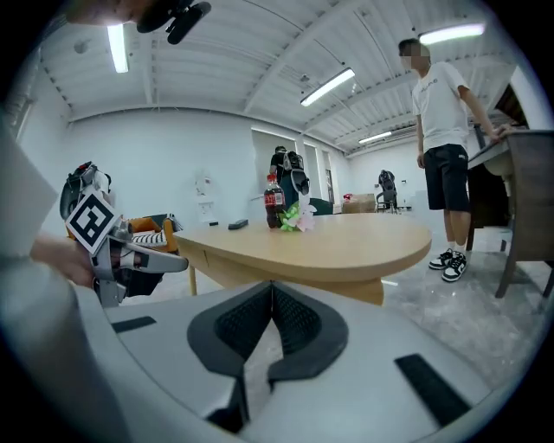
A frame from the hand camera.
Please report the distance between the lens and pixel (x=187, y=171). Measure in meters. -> 2.01 metres.
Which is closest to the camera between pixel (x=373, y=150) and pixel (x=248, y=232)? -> Pixel (x=248, y=232).
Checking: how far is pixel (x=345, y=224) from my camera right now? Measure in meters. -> 0.29 metres.
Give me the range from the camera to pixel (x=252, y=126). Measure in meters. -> 2.82 metres.
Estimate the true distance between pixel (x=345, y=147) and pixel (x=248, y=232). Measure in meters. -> 6.40 metres.
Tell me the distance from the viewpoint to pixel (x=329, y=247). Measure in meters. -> 0.16 metres.
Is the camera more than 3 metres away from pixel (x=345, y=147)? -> Yes.
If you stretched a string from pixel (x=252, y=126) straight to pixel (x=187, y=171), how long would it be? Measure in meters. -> 1.94 metres.
